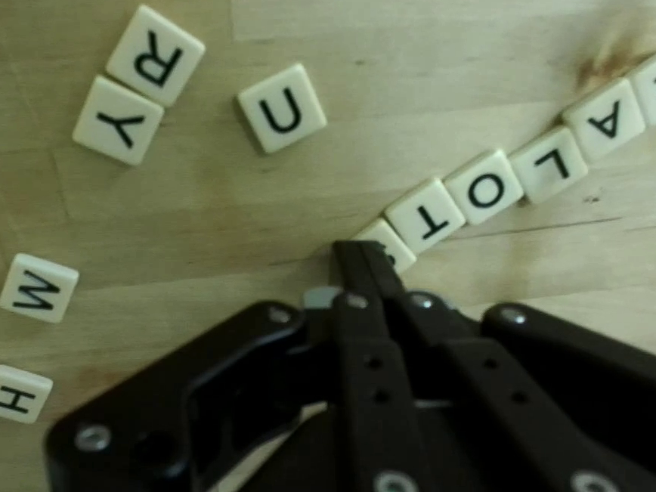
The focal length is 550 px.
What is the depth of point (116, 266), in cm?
16.9
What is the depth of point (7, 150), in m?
0.15
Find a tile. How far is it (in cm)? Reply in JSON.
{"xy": [277, 101], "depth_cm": 14.6}
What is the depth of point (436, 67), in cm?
15.0
